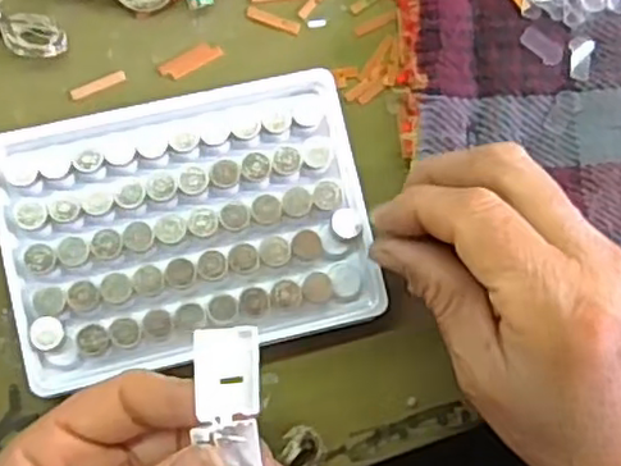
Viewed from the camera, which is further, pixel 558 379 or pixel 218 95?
pixel 218 95

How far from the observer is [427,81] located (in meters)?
0.30

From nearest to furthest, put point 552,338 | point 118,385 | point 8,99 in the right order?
point 552,338 < point 118,385 < point 8,99

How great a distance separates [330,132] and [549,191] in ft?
0.29

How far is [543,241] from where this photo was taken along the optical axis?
232 millimetres

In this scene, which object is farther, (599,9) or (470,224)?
(599,9)

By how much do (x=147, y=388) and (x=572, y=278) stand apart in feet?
0.44

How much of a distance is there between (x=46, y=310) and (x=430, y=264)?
0.13 metres

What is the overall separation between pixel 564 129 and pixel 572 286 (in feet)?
0.34

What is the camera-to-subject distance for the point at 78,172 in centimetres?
28.5

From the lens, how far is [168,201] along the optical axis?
29.1 centimetres

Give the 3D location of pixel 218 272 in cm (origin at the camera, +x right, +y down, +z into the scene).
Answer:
(-3.3, 1.4, 28.4)

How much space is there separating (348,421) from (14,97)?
176mm

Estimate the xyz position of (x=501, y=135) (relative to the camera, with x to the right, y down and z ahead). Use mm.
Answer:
(73, -37, 308)

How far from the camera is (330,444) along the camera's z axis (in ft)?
0.99

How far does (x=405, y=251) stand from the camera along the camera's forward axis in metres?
0.26

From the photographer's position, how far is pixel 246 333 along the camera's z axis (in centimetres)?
24.3

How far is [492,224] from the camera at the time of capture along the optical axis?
0.763ft

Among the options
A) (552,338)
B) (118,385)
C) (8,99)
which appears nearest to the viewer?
(552,338)

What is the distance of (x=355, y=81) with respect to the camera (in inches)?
12.52

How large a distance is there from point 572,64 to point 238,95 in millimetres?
130

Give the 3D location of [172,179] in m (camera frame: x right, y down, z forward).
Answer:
(-0.050, -0.019, 0.286)

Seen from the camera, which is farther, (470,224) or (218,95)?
(218,95)
